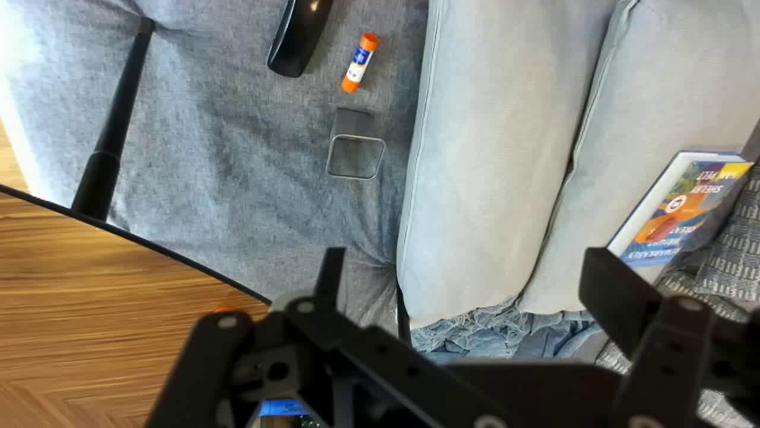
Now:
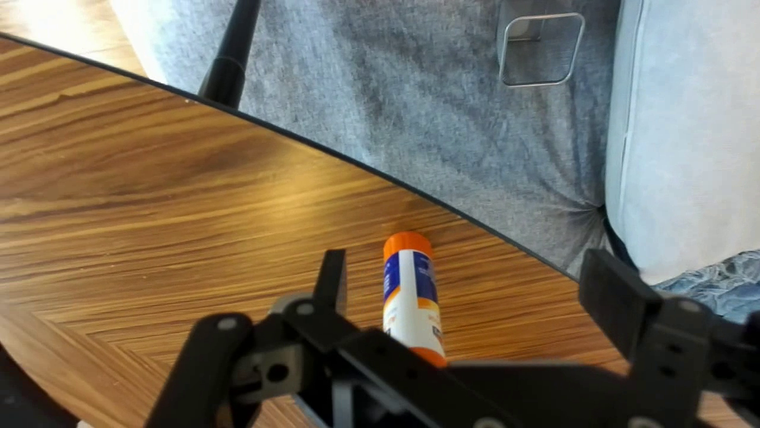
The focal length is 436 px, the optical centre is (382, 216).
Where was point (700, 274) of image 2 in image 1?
[454, 321]
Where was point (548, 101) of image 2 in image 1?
[363, 186]
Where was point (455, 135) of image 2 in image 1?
[290, 199]
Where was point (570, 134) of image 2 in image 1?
[377, 211]
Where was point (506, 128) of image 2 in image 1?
[330, 200]
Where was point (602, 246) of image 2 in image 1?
[394, 294]
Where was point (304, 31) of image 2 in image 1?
[170, 98]
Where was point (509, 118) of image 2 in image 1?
[334, 193]
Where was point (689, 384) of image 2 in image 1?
on the gripper
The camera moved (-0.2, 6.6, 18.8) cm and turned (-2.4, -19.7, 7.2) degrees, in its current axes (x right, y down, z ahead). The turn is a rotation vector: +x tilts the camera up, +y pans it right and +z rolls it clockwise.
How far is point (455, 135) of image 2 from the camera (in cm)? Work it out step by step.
In image 1: (290, 199)
Lens distortion: small
With the camera's turn undone = (290, 199) rotated by (2.4, 19.7, -7.2) degrees = (439, 183)
Shift in y = 183 - 135 = 48 px
Pixels from centre = 183 - 216 = -33 px
Depth = (focal length × move down - pixels from centre × move ahead) / shift = (436 × 6.6 - (-33) × 18.8) / 48 = (2877.6 - (-620.4)) / 48 = 3498 / 48 = 72.9 cm
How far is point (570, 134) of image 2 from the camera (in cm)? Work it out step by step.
In image 1: (377, 211)
Lens distortion: small
With the camera's turn undone = (377, 211) rotated by (2.4, 19.7, -7.2) degrees = (530, 183)
Shift in y = 183 - 134 = 49 px
Pixels from centre = 183 - 216 = -33 px
Depth = (focal length × move down - pixels from centre × move ahead) / shift = (436 × 6.6 - (-33) × 18.8) / 49 = (2877.6 - (-620.4)) / 49 = 3498 / 49 = 71.4 cm
